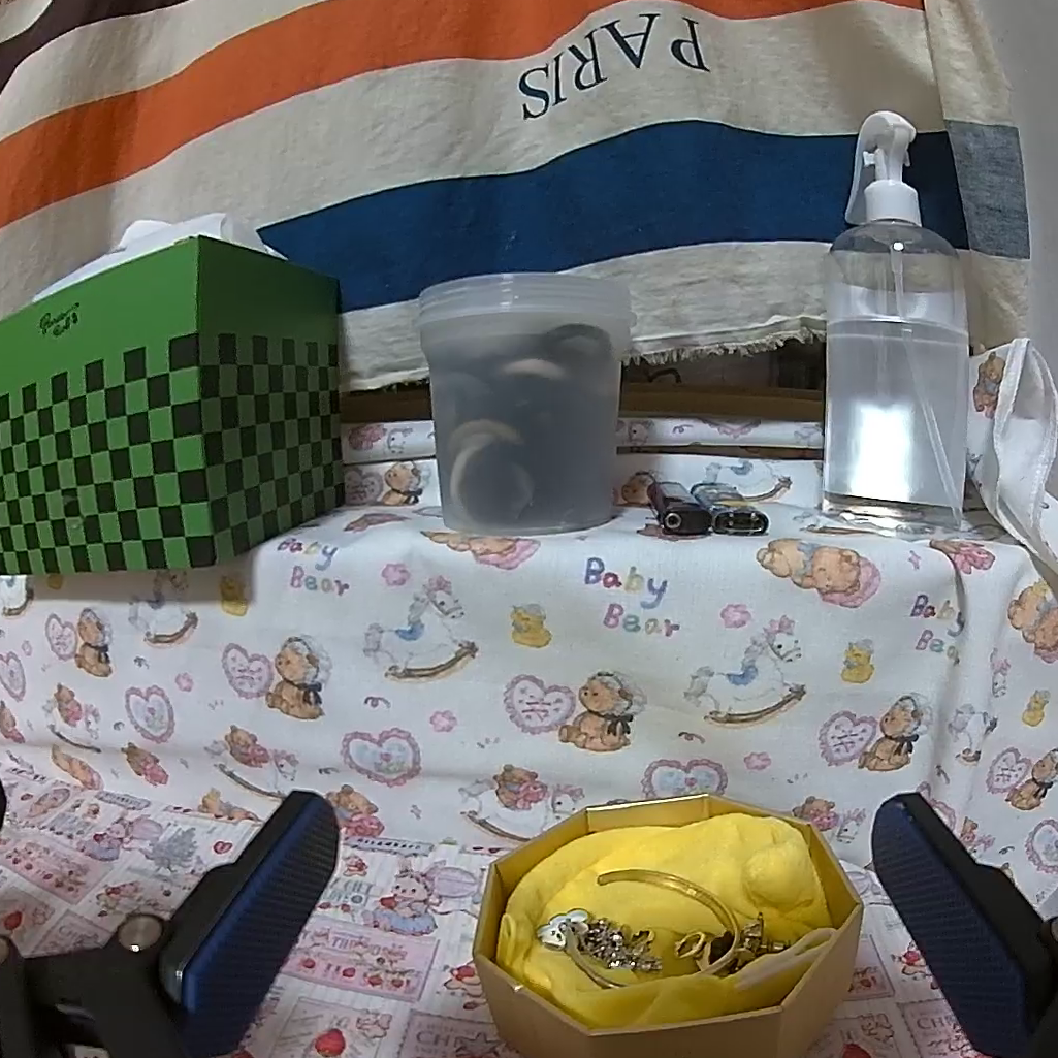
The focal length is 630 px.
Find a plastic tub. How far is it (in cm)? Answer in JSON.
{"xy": [522, 356], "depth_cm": 22.9}
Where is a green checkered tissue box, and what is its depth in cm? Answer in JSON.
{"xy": [156, 412], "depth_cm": 19.1}
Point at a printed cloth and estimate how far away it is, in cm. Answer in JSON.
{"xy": [643, 100], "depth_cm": 22.5}
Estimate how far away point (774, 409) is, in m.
0.345
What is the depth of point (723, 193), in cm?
24.8
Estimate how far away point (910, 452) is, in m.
0.261
